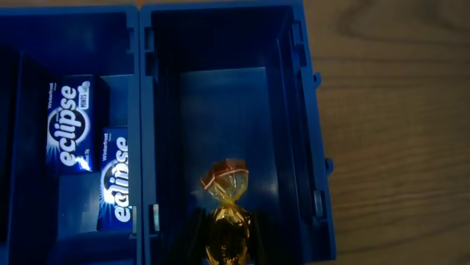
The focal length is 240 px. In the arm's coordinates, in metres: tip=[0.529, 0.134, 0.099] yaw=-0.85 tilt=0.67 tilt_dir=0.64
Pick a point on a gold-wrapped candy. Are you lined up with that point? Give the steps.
Gold-wrapped candy: pixel (225, 192)
Going straight down, the gripper lands at: (234, 208)
Error right in the picture ≈ -0.003 m
Error up in the picture ≈ 0.007 m
Picture right, in the arm's axes = (cos(yaw), sin(yaw)) = (cos(-0.85), sin(-0.85)) = (0.660, -0.751)
Picture up, in the arm's axes = (-sin(yaw), cos(yaw)) = (0.751, 0.660)
Move = error right * picture right + error up * picture up = -0.003 * (0.660, -0.751) + 0.007 * (0.751, 0.660) = (0.003, 0.007) m
Target = tip + move = (0.529, 0.134) + (0.003, 0.007) = (0.532, 0.141) m
Length of the move = sqrt(0.003^2 + 0.007^2) = 0.008 m
Lined up (within 0.02 m)? 0.008 < 0.02, so yes
